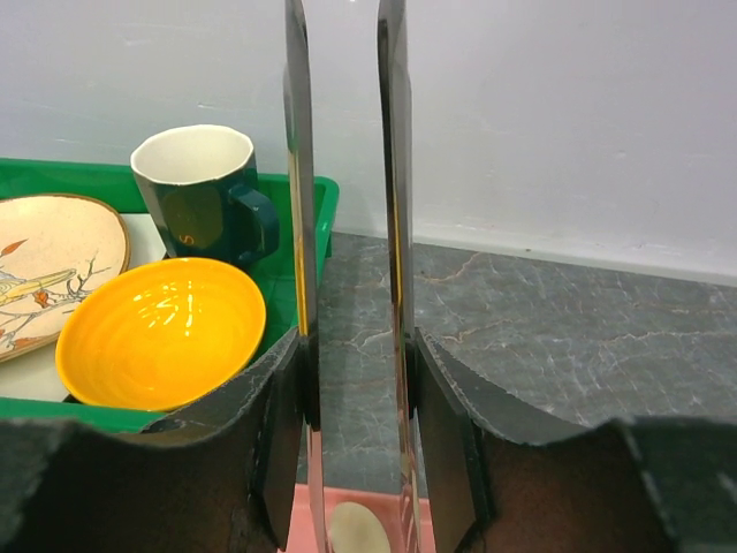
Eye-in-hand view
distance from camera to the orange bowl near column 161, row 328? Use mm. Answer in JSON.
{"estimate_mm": 305}
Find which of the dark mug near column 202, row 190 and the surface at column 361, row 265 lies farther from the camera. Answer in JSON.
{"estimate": "surface at column 361, row 265"}
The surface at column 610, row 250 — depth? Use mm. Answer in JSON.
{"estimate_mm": 439}
